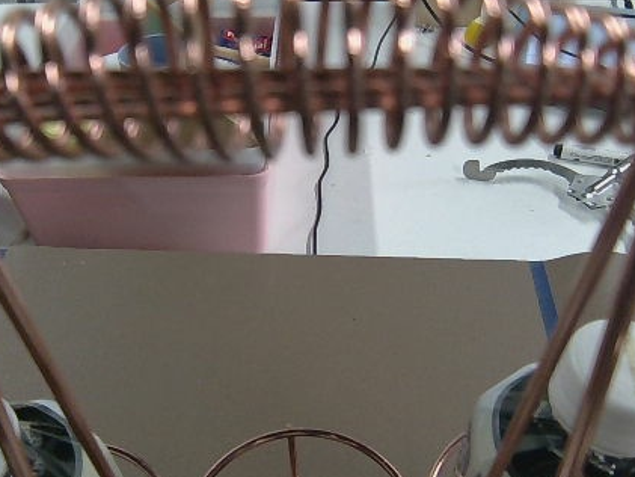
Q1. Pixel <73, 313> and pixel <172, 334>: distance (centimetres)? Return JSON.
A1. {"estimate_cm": 7.6}

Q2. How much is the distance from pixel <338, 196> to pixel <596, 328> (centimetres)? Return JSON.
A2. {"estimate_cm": 55.6}

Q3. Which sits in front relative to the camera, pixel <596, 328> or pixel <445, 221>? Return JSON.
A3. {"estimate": "pixel <596, 328>"}

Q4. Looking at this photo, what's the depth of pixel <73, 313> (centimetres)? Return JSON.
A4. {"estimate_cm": 48.2}

